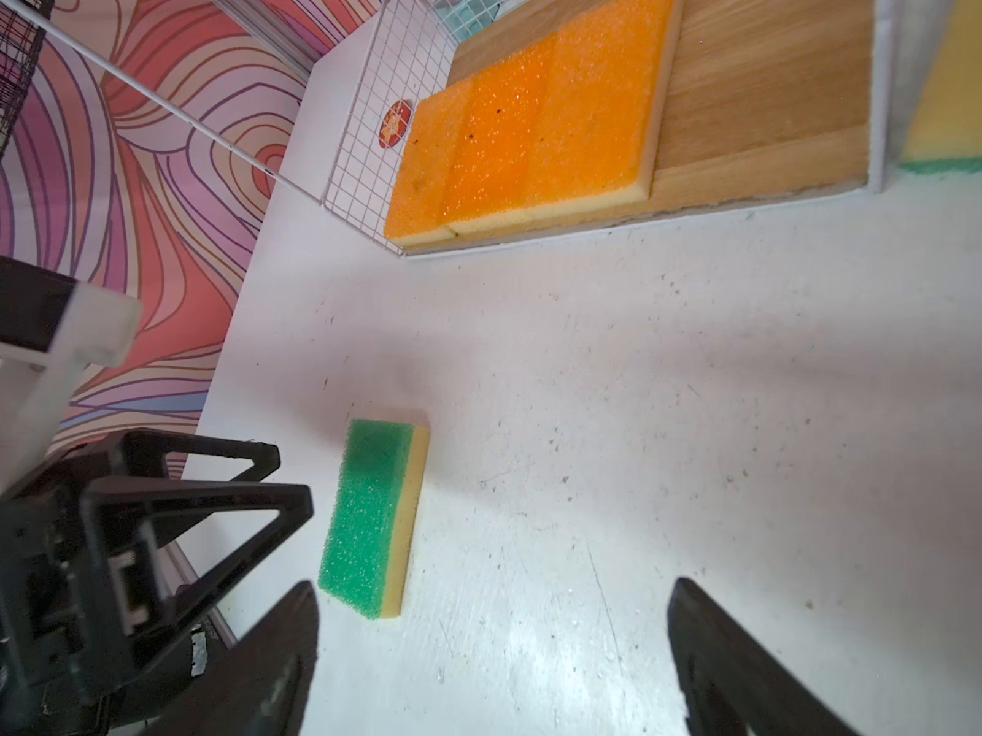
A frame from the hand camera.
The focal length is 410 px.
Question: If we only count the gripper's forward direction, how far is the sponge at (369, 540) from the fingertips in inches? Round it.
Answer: 5 inches

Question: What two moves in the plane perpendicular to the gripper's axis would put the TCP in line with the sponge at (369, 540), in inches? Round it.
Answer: Left by 3 inches, down by 5 inches

